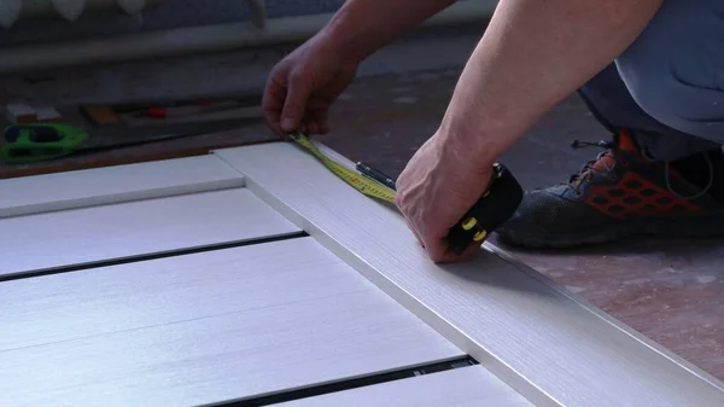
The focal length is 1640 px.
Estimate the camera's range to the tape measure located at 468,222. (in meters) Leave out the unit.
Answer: 1.59
